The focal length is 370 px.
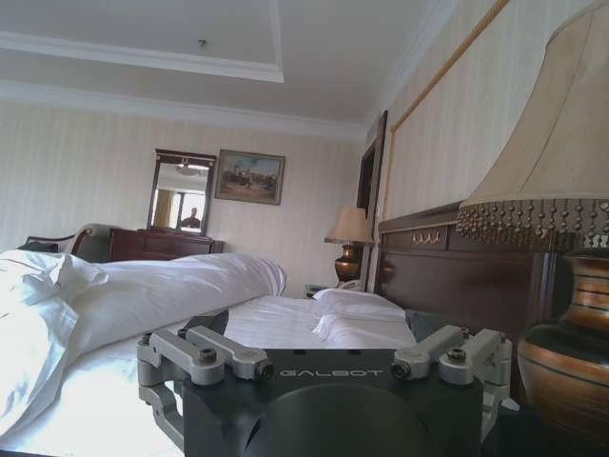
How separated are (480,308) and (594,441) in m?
0.790

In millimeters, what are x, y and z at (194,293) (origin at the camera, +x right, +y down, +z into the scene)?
(-462, 275, 1626)

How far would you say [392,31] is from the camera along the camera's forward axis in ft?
8.560

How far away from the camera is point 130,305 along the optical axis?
1.225 m

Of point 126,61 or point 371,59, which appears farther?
point 126,61

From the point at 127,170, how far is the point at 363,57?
3.132 m

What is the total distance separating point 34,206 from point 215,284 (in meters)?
3.948

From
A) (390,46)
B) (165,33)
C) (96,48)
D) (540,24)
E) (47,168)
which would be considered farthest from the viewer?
(47,168)

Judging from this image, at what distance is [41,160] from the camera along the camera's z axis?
4.549 m

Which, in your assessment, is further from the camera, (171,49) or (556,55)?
(171,49)

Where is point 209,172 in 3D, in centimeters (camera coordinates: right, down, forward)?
(-110.1, -70.4, 452.7)

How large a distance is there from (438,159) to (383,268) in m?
0.968

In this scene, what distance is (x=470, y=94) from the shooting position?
63.73 inches

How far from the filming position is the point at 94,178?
4550mm

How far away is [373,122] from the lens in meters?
4.170

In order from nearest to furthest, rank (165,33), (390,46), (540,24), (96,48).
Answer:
(540,24) < (390,46) < (165,33) < (96,48)

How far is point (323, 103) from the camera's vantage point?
13.313 ft

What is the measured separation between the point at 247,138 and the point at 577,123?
4.377 metres

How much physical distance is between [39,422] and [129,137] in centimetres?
431.1

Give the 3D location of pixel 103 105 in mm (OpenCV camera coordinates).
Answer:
(-2444, -1557, 4583)

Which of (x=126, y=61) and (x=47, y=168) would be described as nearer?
(x=126, y=61)

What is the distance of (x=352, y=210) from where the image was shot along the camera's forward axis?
3180mm

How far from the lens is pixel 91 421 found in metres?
0.857
